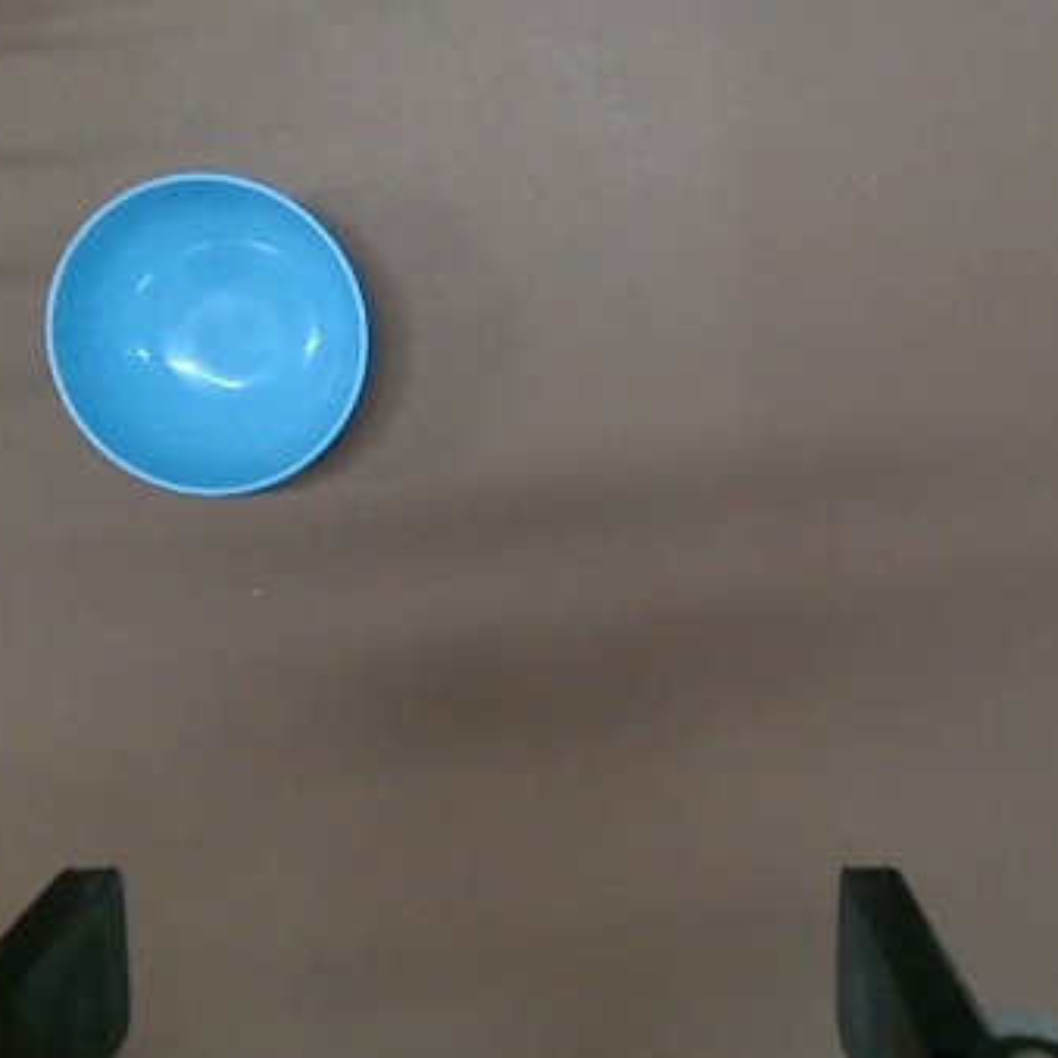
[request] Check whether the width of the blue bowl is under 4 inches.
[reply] No
